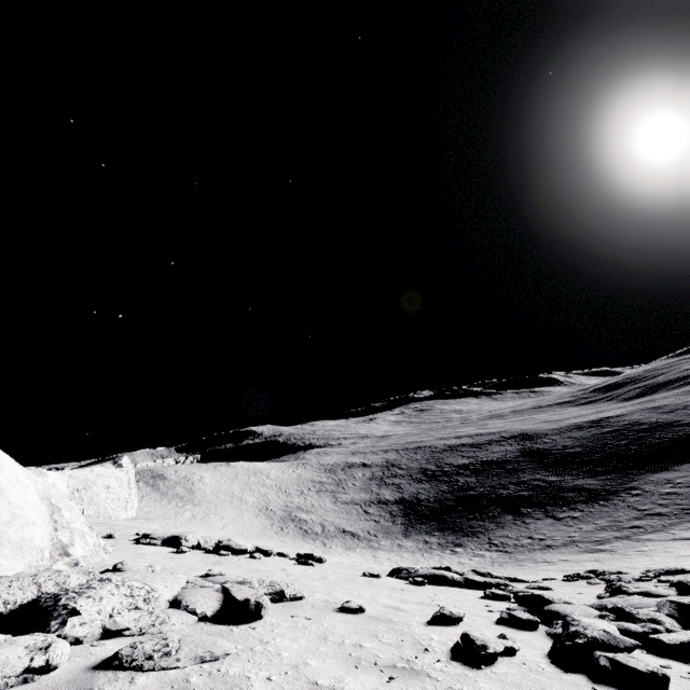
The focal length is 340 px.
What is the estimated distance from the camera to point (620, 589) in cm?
907

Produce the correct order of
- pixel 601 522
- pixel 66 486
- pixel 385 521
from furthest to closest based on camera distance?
pixel 385 521 → pixel 601 522 → pixel 66 486

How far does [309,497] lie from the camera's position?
68.0 m

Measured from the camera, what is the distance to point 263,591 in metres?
6.18

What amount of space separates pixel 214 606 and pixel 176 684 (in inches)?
85.2

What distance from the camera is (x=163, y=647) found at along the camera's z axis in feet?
11.2

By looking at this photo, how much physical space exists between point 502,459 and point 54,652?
82.0 meters

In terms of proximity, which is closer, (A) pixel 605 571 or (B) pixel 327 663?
(B) pixel 327 663

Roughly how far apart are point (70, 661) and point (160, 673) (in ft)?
3.01

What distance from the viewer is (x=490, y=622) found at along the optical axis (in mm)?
5746

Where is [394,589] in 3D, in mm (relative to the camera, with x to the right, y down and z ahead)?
(1295, 6448, 9109)

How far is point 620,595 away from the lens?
8.80 meters

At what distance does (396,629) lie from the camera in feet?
16.8

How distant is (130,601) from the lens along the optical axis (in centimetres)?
449

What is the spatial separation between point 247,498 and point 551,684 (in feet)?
224

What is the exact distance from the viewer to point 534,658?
163 inches

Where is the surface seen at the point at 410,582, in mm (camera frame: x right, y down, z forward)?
(2090, 7617, 11055)

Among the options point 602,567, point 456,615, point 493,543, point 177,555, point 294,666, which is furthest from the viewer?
point 493,543

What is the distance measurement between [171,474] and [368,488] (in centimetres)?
3964

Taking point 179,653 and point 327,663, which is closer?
point 179,653

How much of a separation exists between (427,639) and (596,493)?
55.2 metres

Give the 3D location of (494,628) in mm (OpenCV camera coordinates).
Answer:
(2338, 4432, 5402)

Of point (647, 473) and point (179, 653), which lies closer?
point (179, 653)
